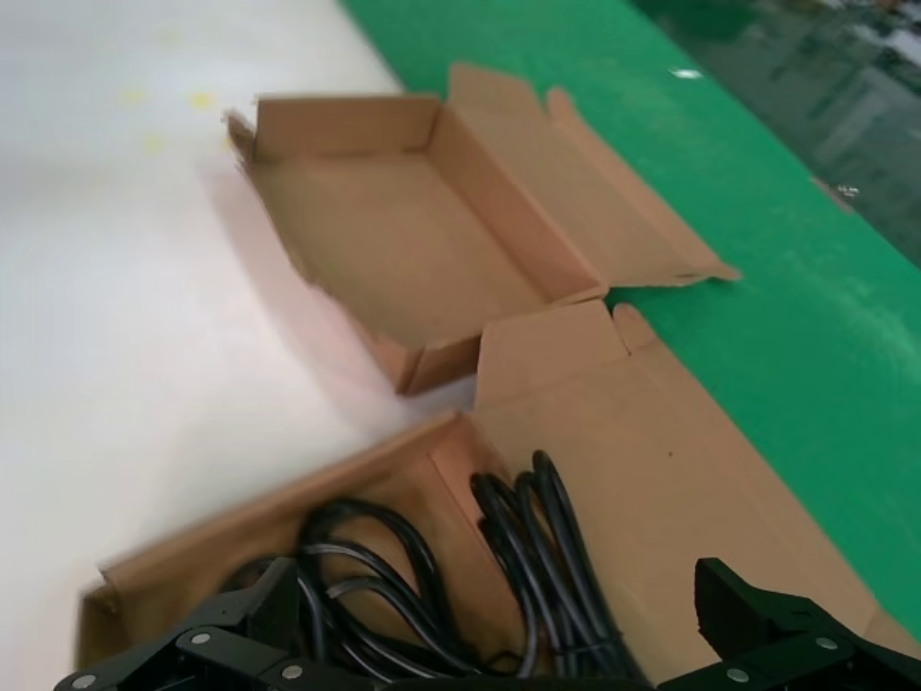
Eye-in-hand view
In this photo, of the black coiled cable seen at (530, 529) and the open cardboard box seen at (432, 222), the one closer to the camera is the black coiled cable.
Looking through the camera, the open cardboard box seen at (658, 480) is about 359 mm away.
